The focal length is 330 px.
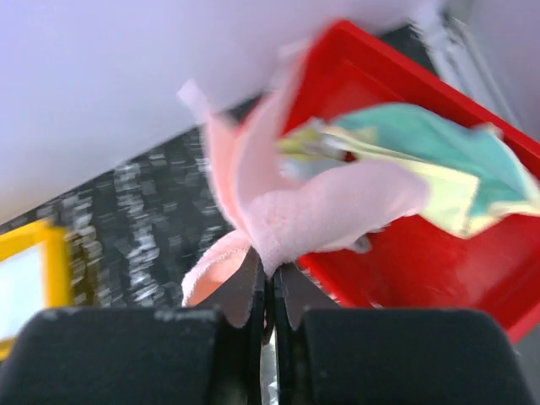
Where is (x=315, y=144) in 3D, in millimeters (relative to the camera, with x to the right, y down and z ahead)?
(64, -94, 504)

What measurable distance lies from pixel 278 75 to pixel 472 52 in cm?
30.1

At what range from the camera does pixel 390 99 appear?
0.504 meters

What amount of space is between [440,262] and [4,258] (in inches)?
35.18

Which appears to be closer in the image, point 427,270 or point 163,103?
point 427,270

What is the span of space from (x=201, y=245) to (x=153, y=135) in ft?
0.758

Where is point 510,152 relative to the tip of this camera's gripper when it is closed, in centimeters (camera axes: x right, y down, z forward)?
(27.3, -8.1, 22.4)

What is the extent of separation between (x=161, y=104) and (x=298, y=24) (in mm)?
251

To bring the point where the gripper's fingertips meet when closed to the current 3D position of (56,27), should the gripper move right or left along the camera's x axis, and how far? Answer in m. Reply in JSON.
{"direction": "left", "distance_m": 0.239}

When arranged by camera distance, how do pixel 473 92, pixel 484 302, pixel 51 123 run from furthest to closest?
pixel 51 123
pixel 473 92
pixel 484 302

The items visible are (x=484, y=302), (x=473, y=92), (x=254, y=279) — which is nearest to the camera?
(x=254, y=279)

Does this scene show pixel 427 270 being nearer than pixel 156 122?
Yes

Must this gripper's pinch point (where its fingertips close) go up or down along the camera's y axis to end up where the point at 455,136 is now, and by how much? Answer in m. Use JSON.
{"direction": "up", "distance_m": 0.108}

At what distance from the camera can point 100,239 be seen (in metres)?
0.677

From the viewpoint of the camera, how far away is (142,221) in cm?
64.5

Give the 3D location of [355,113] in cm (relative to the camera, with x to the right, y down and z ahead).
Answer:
(12.2, -13.8, 49.1)

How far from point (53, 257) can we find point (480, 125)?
0.770m

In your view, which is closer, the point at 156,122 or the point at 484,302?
the point at 484,302

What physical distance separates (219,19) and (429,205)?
1.210ft

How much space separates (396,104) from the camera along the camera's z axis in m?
0.468

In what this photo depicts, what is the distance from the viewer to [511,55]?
17.27 inches

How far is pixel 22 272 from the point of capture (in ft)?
2.357

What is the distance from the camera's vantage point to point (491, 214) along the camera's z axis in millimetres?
421

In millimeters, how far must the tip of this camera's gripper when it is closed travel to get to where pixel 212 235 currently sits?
450

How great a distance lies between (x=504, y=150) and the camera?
376mm

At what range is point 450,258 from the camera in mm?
447

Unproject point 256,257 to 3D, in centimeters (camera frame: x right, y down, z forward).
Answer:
(-0.6, 1.9, 11.9)
